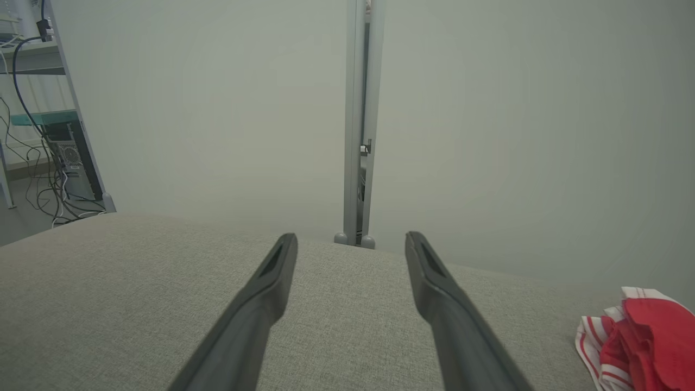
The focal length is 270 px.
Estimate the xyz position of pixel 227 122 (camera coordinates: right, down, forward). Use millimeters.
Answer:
(-324, -259, 726)

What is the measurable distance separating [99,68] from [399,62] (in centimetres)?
90.6

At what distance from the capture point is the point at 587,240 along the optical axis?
1.860ft

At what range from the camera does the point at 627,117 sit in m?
0.469

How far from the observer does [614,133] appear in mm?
485

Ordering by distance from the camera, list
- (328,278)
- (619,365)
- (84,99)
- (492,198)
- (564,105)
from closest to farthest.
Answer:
(619,365) → (328,278) → (564,105) → (492,198) → (84,99)

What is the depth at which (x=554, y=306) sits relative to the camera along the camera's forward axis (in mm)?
317

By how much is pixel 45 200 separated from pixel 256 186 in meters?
1.394

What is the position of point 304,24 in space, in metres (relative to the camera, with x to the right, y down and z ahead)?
(-0.092, -0.428, 0.583)

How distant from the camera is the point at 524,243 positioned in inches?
24.19

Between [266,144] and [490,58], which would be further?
[266,144]

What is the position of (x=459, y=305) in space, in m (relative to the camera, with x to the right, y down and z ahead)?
(0.030, 0.024, 0.071)

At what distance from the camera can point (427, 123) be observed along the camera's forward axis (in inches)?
23.28

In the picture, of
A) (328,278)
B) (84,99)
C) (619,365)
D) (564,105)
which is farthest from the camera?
(84,99)

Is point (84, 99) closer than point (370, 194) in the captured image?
No

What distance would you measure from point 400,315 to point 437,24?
0.554 m

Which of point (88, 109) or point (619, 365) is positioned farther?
point (88, 109)

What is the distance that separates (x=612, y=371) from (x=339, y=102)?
624 mm

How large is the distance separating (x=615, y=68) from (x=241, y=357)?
0.708m

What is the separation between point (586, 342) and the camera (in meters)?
0.248

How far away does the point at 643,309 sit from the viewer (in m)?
0.220

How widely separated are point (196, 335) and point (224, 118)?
63.7 centimetres

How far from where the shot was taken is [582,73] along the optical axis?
471mm
